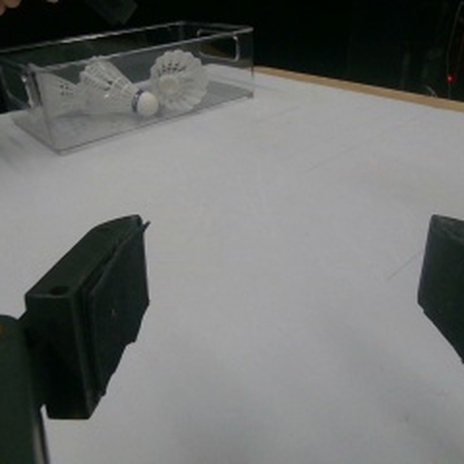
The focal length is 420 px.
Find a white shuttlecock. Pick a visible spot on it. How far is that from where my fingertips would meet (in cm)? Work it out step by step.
Where the fingertips would meet: pixel (283, 256), depth ~ 11.2 cm
White shuttlecock: pixel (178, 78), depth ~ 43.6 cm
Ahead = object depth - fingertip depth = 43.6 - 11.2 = 32.4 cm
Right of the fingertips ~ -8.3 cm
Down from the fingertips ~ -16.6 cm
Distance = sqrt(ahead**2 + right**2 + down**2) = sqrt(32.4**2 + (-8.3)**2 + (-16.6)**2) = 37.3 cm
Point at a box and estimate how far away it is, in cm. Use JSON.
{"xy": [95, 86], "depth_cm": 38.4}
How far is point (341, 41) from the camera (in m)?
1.325
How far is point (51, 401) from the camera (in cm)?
7.0
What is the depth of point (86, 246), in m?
0.082
